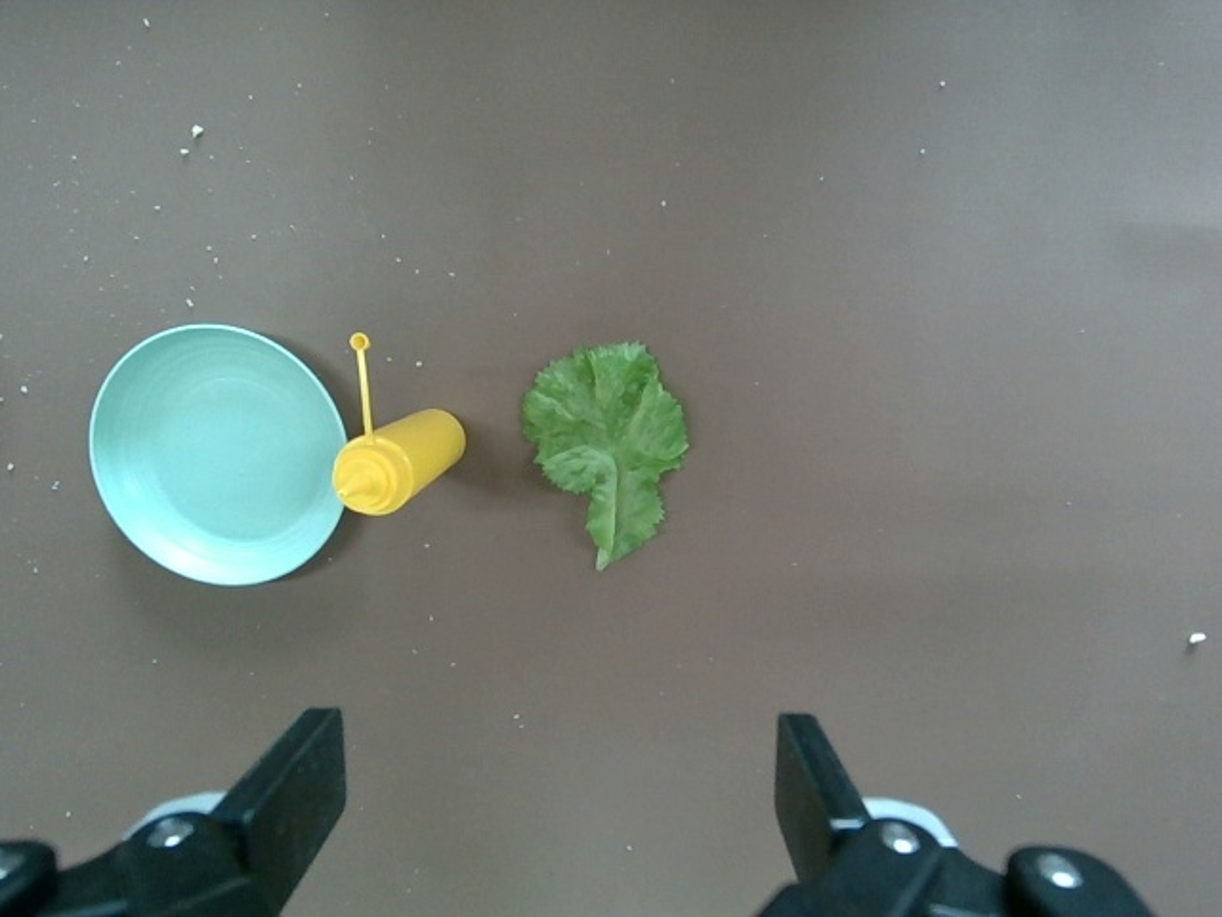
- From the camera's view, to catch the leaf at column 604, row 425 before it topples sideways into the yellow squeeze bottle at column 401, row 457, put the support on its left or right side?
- Left
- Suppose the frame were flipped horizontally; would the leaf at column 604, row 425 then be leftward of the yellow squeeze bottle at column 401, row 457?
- Yes
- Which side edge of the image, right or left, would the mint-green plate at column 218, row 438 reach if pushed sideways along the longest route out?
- Right
